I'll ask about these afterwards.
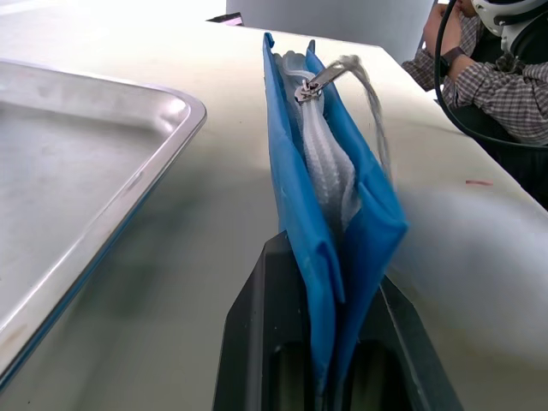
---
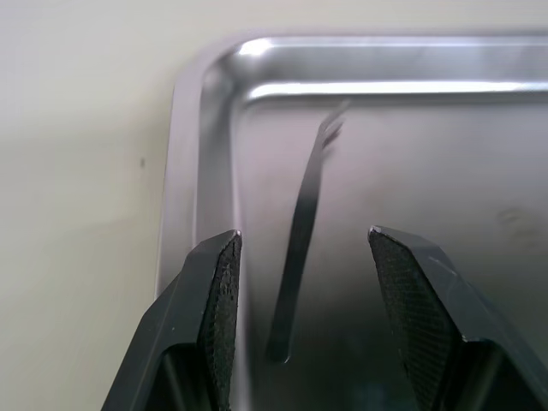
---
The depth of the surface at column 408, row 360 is 0.075 m.
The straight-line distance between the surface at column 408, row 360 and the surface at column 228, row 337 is 0.041 m.
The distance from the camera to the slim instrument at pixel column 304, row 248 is 0.140 m.
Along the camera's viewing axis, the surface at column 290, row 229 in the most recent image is 0.145 m out.
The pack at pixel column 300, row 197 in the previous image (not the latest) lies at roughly 0.071 m from the camera.
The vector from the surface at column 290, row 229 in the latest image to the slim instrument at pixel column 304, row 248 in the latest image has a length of 0.010 m.
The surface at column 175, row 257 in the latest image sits 0.114 m from the camera.
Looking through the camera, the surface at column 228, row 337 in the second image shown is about 0.073 m away.
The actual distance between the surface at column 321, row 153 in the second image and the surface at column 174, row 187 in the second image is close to 0.077 m.
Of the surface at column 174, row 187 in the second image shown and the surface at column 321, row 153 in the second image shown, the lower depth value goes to the surface at column 174, row 187 in the second image shown.
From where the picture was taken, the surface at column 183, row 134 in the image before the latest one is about 0.198 m away.
